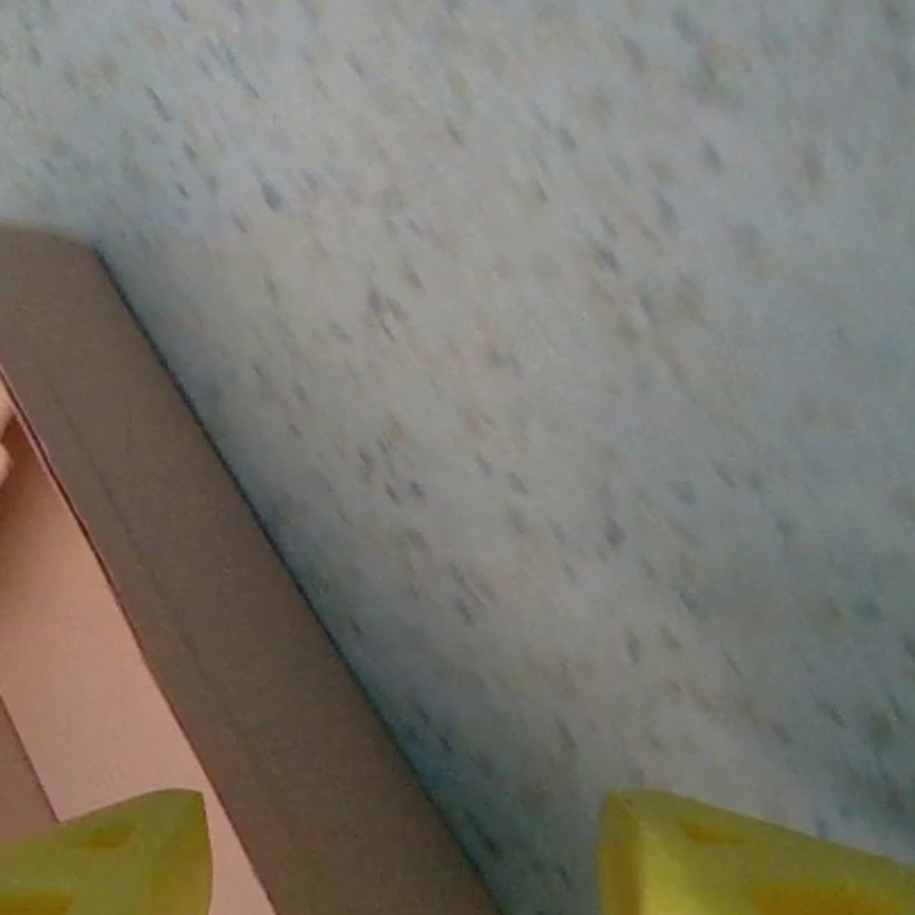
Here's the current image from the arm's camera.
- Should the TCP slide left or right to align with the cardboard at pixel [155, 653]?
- Hmm, left.
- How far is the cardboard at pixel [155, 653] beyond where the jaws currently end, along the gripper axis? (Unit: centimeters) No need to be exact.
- 3 cm more.
